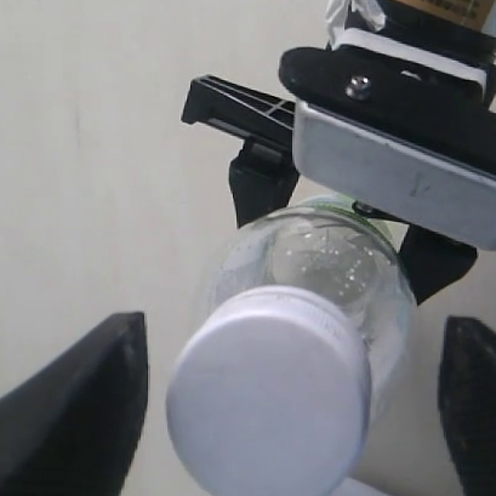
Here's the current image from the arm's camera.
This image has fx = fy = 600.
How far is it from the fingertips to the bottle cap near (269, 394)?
1.1 cm in a straight line.
